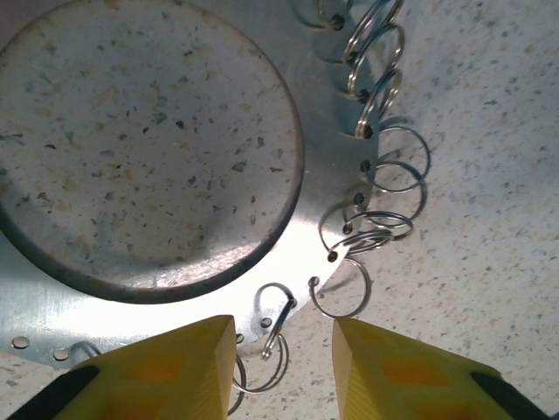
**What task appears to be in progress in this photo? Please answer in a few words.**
Handling small rings on a perforated plate

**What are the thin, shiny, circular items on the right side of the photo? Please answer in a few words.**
Metal rings

**Check whether the distance from the camera to the spot at (x=327, y=187) exceeds 20 cm. Return a boolean.**
false

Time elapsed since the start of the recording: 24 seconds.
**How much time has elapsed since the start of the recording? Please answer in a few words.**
24 seconds

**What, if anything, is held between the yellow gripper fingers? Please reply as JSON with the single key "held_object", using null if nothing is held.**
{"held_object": null}

**In three-dimensional space, how far apart are the spot at (x=327, y=187) and the point at (x=57, y=194) in cm?**
about 8.1 cm

**Depth of the point at (x=542, y=265) from the viewer in cm?**
about 16.8 cm

